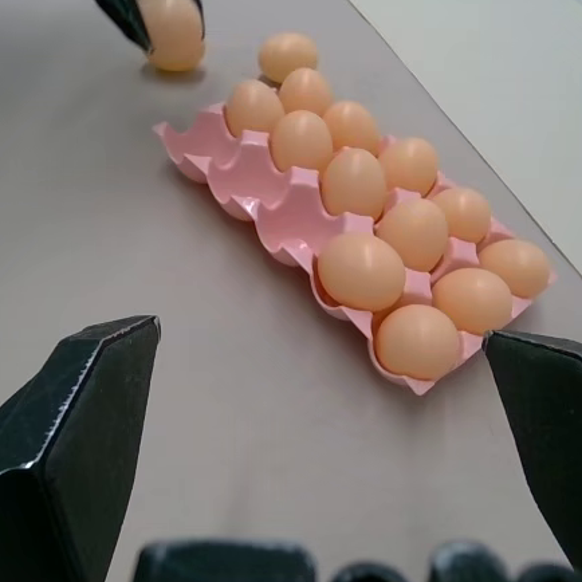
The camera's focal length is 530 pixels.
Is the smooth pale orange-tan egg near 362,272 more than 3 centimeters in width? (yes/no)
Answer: yes
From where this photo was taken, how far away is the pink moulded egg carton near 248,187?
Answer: ~32.7 centimeters
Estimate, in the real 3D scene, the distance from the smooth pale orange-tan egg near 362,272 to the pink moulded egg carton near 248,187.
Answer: ~10.5 centimeters
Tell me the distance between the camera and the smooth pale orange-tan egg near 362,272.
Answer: ~26.4 centimeters
